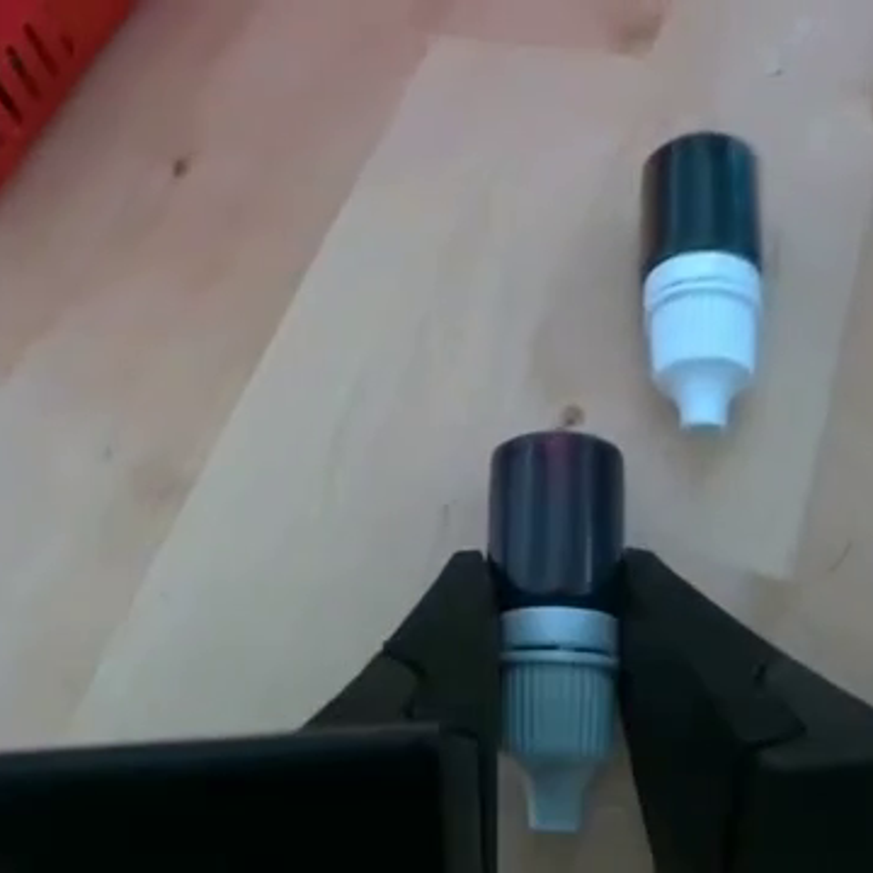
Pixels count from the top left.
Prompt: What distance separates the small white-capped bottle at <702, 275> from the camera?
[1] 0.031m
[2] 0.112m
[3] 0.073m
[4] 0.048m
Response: [2] 0.112m

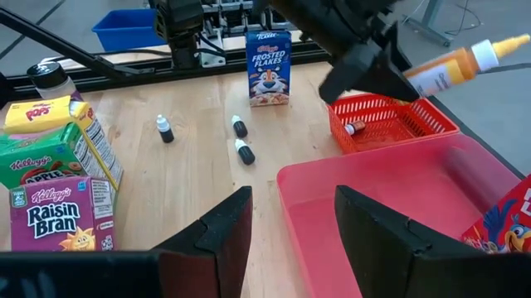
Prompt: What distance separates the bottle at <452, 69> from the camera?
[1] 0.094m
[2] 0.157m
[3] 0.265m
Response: [3] 0.265m

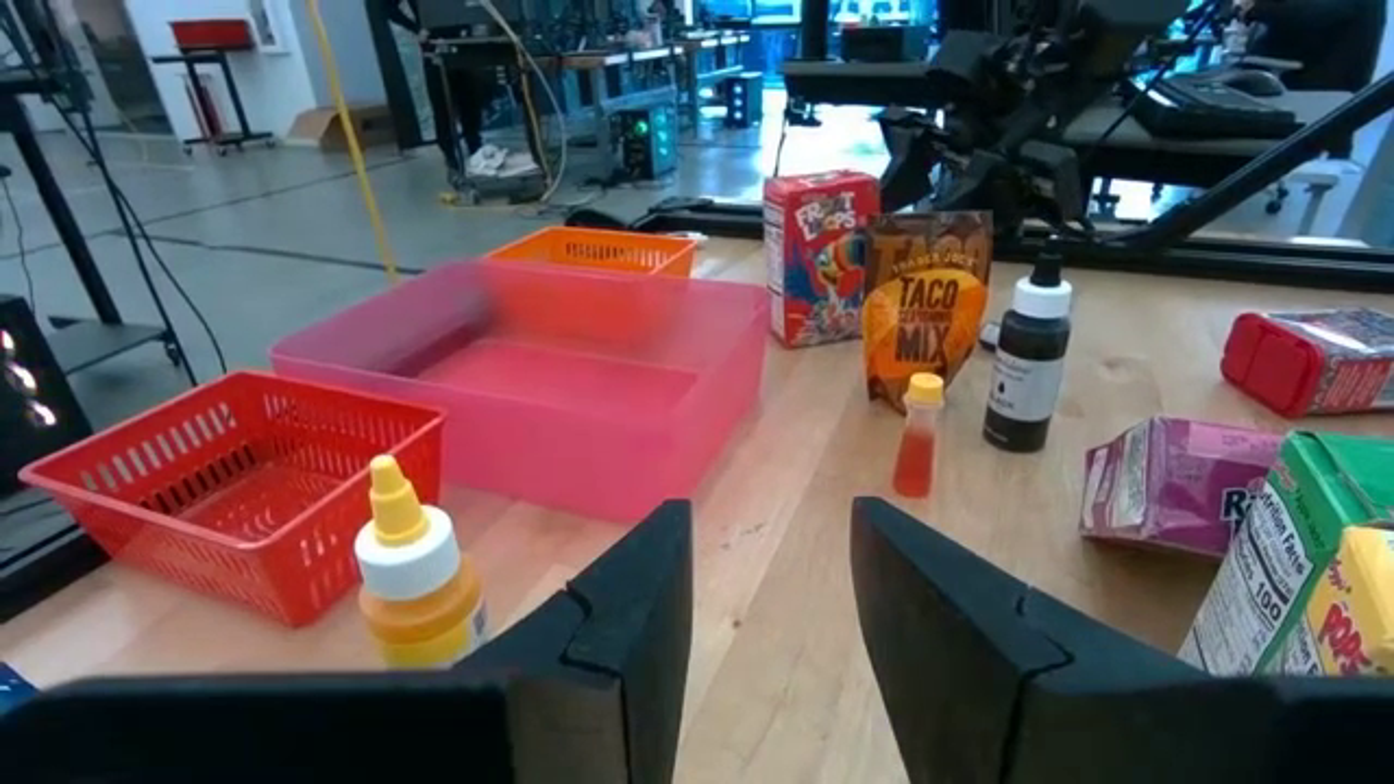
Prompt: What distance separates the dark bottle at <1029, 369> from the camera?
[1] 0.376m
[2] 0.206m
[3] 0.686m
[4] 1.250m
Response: [1] 0.376m

